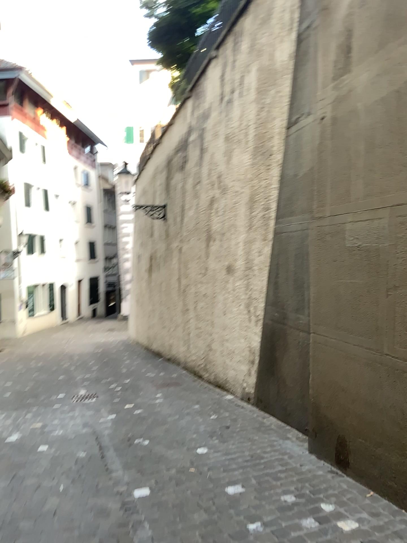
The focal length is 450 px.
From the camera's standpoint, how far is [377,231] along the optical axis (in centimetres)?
273

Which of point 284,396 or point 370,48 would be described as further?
point 284,396

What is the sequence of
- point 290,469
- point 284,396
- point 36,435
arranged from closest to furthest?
point 290,469, point 284,396, point 36,435

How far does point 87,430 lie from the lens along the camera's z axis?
4.79 m

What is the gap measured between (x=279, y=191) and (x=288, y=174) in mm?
272

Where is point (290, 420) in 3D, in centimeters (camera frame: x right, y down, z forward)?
(81, 142, 416)

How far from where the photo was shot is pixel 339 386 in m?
3.16

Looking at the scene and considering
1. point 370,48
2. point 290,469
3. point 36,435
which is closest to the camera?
point 370,48

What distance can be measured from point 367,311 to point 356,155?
102cm

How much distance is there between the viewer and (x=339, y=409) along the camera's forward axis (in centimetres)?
316

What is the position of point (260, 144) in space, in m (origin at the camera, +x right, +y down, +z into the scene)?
(0.64, -1.33, 4.95)

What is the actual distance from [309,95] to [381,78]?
0.98 metres

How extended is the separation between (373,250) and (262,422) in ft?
8.24

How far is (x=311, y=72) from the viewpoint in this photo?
356 centimetres

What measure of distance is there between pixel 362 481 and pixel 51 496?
2132 mm

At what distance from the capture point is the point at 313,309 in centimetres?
342

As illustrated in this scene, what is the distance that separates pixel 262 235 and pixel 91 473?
2.81m

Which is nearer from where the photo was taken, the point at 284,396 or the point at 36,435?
the point at 284,396

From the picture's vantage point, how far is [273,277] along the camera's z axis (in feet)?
14.9

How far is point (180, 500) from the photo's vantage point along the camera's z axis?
9.79 ft

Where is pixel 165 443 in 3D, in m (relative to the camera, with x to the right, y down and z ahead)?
(-0.35, 1.65, 4.19)

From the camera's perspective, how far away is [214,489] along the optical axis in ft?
10.2

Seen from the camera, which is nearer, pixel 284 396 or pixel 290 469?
pixel 290 469
